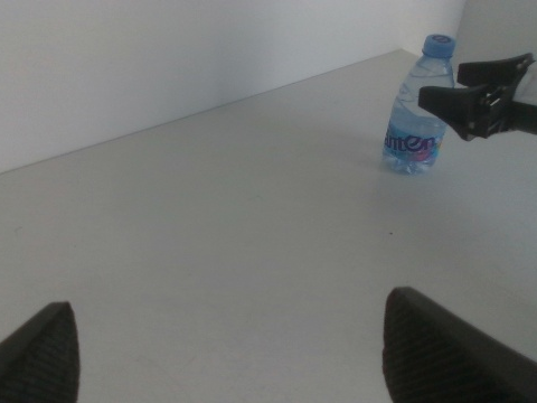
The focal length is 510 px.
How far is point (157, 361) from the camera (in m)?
0.439
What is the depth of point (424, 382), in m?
0.099
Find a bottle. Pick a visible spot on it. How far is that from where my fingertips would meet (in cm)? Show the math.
Where the fingertips would meet: pixel (240, 325), depth ~ 11.9 cm
Bottle: pixel (417, 112), depth ~ 57.7 cm
Forward = object depth - fingertip depth = 57.7 - 11.9 = 45.8 cm
Right of the fingertips ~ 21.6 cm
Down from the fingertips ~ -13.2 cm
Distance = sqrt(forward**2 + right**2 + down**2) = sqrt(45.8**2 + 21.6**2 + (-13.2)**2) = 52.3 cm
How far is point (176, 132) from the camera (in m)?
0.720
